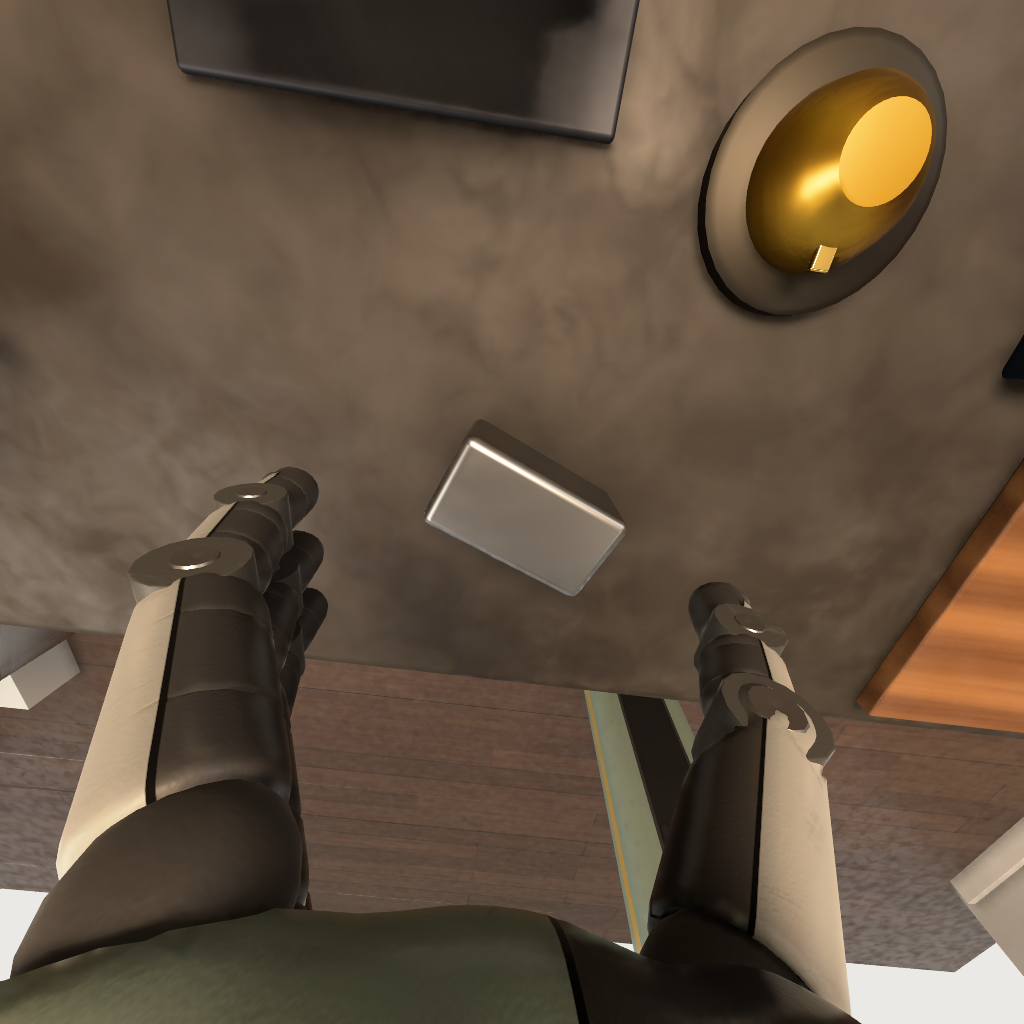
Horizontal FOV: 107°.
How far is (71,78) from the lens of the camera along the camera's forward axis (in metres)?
0.156

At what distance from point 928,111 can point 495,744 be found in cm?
196.8

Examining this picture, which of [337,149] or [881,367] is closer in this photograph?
[337,149]

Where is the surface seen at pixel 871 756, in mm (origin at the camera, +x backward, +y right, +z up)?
(-1672, 1606, -1093)

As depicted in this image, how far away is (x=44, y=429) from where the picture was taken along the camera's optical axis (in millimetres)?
215

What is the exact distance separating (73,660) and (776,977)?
7.876ft

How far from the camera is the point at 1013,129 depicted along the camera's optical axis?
0.157 m

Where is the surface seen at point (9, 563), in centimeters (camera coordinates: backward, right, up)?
(-25.1, -33.7, -3.5)

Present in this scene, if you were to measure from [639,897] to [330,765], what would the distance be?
1.672m

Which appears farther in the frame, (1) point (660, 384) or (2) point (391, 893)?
(2) point (391, 893)

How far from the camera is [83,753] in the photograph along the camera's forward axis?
5.777 ft

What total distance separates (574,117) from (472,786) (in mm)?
2235

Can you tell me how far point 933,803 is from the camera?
1.797 metres

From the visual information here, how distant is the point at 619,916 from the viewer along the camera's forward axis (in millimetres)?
2285

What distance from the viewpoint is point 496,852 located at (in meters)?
2.031

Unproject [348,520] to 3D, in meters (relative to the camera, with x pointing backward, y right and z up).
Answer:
(-0.234, -0.102, -0.005)

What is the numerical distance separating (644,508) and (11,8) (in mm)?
350

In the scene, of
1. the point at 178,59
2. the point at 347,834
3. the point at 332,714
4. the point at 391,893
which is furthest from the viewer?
the point at 391,893

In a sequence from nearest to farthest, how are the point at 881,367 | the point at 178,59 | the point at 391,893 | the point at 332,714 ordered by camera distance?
the point at 178,59 → the point at 881,367 → the point at 332,714 → the point at 391,893

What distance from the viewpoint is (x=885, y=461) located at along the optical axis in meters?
0.213

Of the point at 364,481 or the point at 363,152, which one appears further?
the point at 364,481

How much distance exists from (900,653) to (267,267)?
450 millimetres

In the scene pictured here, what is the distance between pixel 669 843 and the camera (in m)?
0.062
